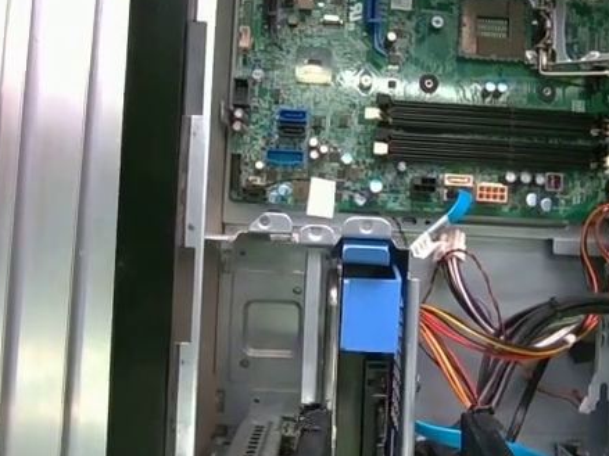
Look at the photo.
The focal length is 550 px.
### What's the distance from my viewpoint to the spot at pixel (421,359) (centimeters)?
34.3

### What distance separates the spot at pixel (214,417) from the spot at pixel (97,230) (centimeters)?
14.0

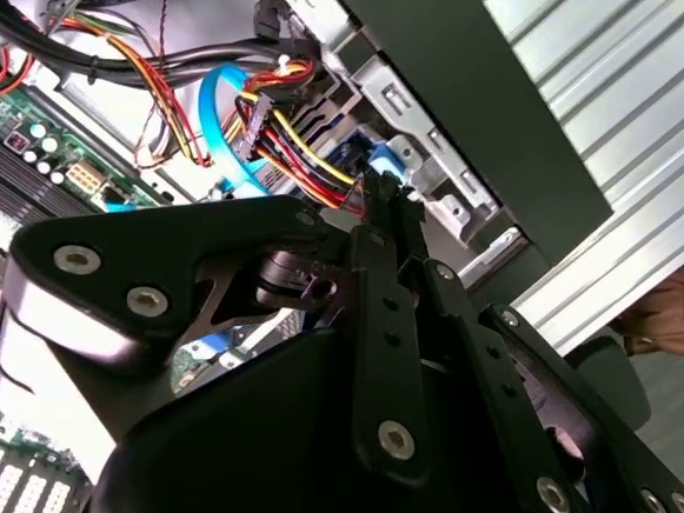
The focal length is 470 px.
### What's the distance from my viewpoint to the spot at pixel (203,427) (centimeters)?
6.2

### What distance separates the spot at pixel (622,446) from the spot at pixel (203,427) (centimeters)?
8.0

